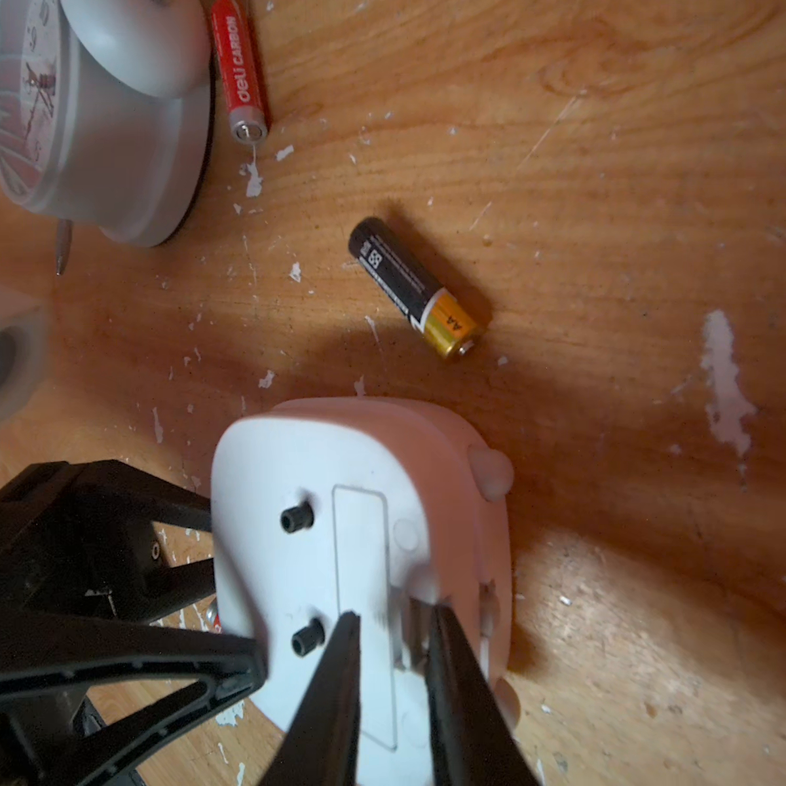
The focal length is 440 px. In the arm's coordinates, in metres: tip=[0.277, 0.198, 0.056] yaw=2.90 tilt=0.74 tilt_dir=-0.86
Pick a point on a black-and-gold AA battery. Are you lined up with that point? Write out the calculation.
Black-and-gold AA battery: pixel (413, 288)
Going straight down, the gripper lands at: (408, 628)
Offset right in the picture ≈ -0.017 m
Offset up in the picture ≈ 0.074 m
Picture right, in the arm's axes = (cos(yaw), sin(yaw)) = (cos(2.90), sin(2.90)) = (-0.971, 0.239)
Picture up, in the arm's axes = (-sin(yaw), cos(yaw)) = (-0.239, -0.971)
Move = offset right × picture right + offset up × picture up = -0.017 × (-0.971, 0.239) + 0.074 × (-0.239, -0.971) = (-0.001, -0.076) m
New position = tip + move = (0.277, 0.198) + (-0.001, -0.076) = (0.276, 0.122) m
Length of the move = √((-0.001)² + (-0.076)²) = 0.076 m
Lined up (within 0.02 m)? 0.076 ≥ 0.02, so no
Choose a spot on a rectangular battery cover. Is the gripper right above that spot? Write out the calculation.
Rectangular battery cover: pixel (360, 543)
Going straight down, the gripper lands at: (408, 628)
Offset right in the picture ≈ -0.013 m
Offset up in the picture ≈ 0.015 m
Picture right, in the arm's axes = (cos(yaw), sin(yaw)) = (cos(2.90), sin(2.90)) = (-0.971, 0.239)
Picture up, in the arm's axes = (-sin(yaw), cos(yaw)) = (-0.239, -0.971)
Move = offset right × picture right + offset up × picture up = -0.013 × (-0.971, 0.239) + 0.015 × (-0.239, -0.971) = (0.009, -0.018) m
New position = tip + move = (0.277, 0.198) + (0.009, -0.018) = (0.286, 0.180) m
Length of the move = √(0.009² + (-0.018)²) = 0.02012 m
Lined up (within 0.02 m)? 0.02012 ≥ 0.02, so no
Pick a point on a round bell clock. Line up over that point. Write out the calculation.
Round bell clock: pixel (89, 116)
Going straight down, the gripper lands at: (408, 628)
Offset right in the picture ≈ -0.141 m
Offset up in the picture ≈ 0.139 m
Picture right, in the arm's axes = (cos(yaw), sin(yaw)) = (cos(2.90), sin(2.90)) = (-0.971, 0.239)
Picture up, in the arm's axes = (-sin(yaw), cos(yaw)) = (-0.239, -0.971)
Move = offset right × picture right + offset up × picture up = -0.141 × (-0.971, 0.239) + 0.139 × (-0.239, -0.971) = (0.104, -0.169) m
New position = tip + move = (0.277, 0.198) + (0.104, -0.169) = (0.381, 0.029) m
Length of the move = √(0.104² + (-0.169)²) = 0.198 m
Already lined up (within 0.02 m)? 0.198 ≥ 0.02, so no
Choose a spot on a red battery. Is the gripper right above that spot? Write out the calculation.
Red battery: pixel (242, 67)
Going straight down, the gripper lands at: (408, 628)
Offset right in the picture ≈ -0.097 m
Offset up in the picture ≈ 0.156 m
Picture right, in the arm's axes = (cos(yaw), sin(yaw)) = (cos(2.90), sin(2.90)) = (-0.971, 0.239)
Picture up, in the arm's axes = (-sin(yaw), cos(yaw)) = (-0.239, -0.971)
Move = offset right × picture right + offset up × picture up = -0.097 × (-0.971, 0.239) + 0.156 × (-0.239, -0.971) = (0.057, -0.175) m
New position = tip + move = (0.277, 0.198) + (0.057, -0.175) = (0.334, 0.023) m
Length of the move = √(0.057² + (-0.175)²) = 0.184 m
Lined up (within 0.02 m)? 0.184 ≥ 0.02, so no
